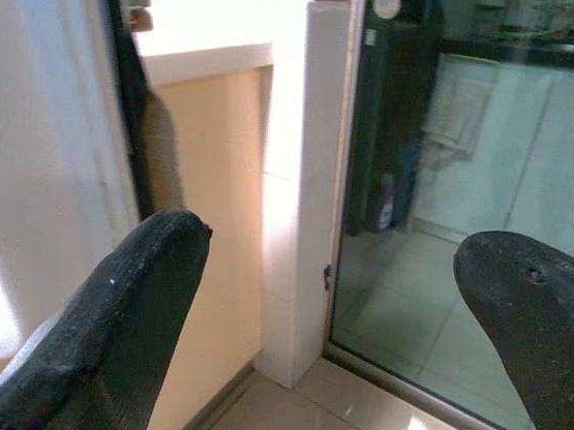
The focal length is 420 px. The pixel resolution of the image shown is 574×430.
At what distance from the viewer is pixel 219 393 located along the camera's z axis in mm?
897

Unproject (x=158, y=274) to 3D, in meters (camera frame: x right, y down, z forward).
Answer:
(-0.023, 0.011, 0.076)

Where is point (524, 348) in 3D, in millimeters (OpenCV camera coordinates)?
(45, 25, 78)

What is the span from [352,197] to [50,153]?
0.789 m

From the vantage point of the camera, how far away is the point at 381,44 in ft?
2.526

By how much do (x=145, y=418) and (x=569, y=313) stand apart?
2.88 inches

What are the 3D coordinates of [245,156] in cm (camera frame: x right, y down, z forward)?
(-6.8, -9.7, 69.9)

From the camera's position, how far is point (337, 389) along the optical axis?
3.170 feet

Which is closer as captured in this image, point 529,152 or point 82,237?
point 82,237

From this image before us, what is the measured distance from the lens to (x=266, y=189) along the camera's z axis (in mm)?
765

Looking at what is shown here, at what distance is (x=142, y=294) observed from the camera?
6.9 centimetres

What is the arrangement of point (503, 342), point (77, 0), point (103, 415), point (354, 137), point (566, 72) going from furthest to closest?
point (566, 72) > point (354, 137) > point (77, 0) > point (503, 342) > point (103, 415)

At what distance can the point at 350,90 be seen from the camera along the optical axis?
75.9cm

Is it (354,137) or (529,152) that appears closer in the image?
(354,137)

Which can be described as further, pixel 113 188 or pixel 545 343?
pixel 113 188

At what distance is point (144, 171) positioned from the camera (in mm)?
248

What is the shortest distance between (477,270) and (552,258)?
0.018 metres

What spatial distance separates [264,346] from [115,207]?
0.773 metres

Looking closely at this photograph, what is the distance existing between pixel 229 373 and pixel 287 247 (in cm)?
31.3

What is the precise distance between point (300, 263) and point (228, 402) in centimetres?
36.8

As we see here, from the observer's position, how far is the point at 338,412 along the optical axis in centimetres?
92.1

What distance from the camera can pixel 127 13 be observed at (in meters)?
0.211

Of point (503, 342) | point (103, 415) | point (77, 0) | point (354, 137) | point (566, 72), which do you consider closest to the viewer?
point (103, 415)
